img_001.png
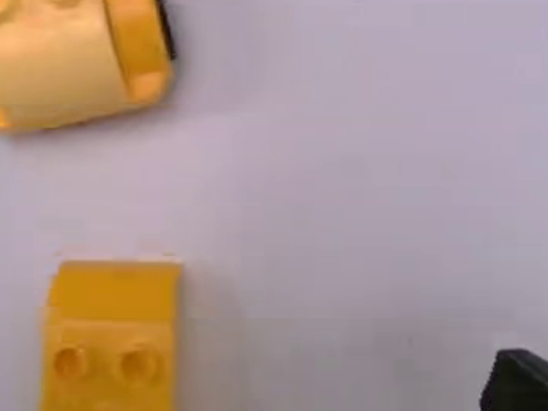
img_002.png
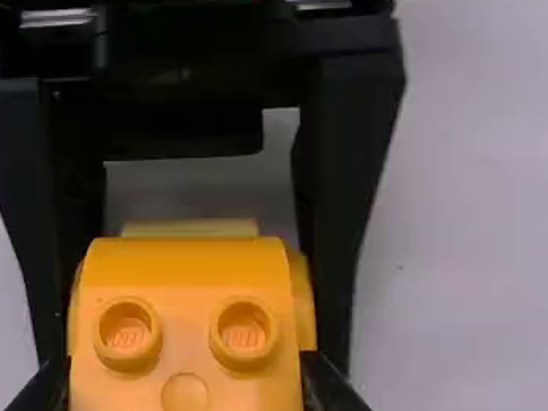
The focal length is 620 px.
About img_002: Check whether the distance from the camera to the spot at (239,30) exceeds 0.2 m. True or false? false
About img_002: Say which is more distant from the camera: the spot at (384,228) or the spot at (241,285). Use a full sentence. For the spot at (384,228) versus the spot at (241,285), the deeper object is the spot at (384,228).
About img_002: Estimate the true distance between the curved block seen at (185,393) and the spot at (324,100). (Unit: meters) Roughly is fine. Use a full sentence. The Euclidean distance from the curved block seen at (185,393) to the spot at (324,100) measures 0.07 m.
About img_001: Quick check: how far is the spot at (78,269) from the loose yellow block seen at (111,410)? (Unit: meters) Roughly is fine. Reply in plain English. Straight-line distance, the spot at (78,269) to the loose yellow block seen at (111,410): 0.04 m.
